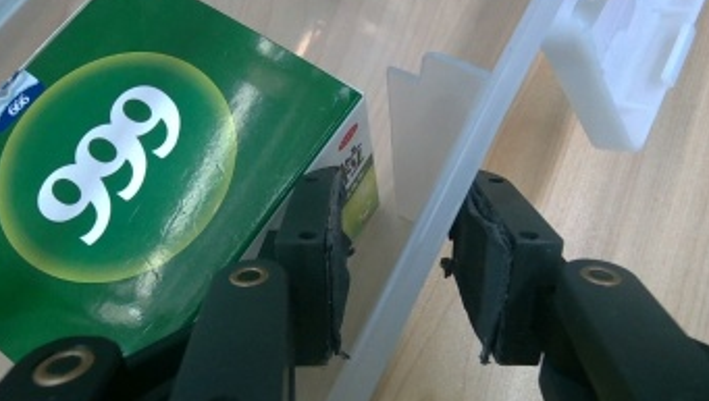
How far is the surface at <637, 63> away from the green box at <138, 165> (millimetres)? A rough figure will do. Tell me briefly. Close to 130 mm.
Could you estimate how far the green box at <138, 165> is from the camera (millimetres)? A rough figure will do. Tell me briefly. I'd estimate 97 mm.
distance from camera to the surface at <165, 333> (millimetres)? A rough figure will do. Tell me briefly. It's about 86 mm away.
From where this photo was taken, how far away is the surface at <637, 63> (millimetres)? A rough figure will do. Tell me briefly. Looks like 122 mm.
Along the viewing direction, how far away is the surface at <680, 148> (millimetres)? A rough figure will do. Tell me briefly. 171 mm.
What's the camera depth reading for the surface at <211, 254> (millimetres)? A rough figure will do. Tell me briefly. About 90 mm.
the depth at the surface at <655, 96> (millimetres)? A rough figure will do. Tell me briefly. It's roughly 124 mm from the lens.
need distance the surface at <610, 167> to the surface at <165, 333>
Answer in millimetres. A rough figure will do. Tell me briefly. approx 164 mm
